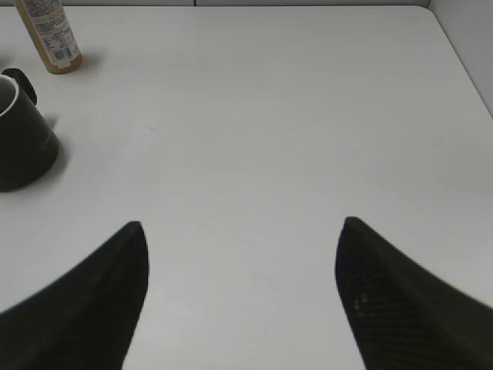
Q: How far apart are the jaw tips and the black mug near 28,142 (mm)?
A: 335
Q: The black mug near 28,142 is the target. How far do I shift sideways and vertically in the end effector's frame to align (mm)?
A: 207 left, 56 down
